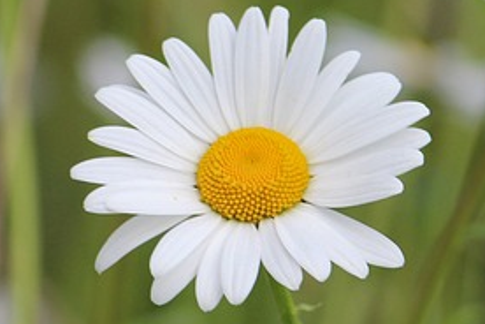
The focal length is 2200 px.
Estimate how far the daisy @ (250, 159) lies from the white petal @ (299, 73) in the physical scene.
0.5 in
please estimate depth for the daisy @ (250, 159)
11.8 in
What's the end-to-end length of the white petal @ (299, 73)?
0.6 in
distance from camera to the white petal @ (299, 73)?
11.8 in
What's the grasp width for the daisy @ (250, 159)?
1.8 in
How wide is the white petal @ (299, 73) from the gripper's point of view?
0.2 in
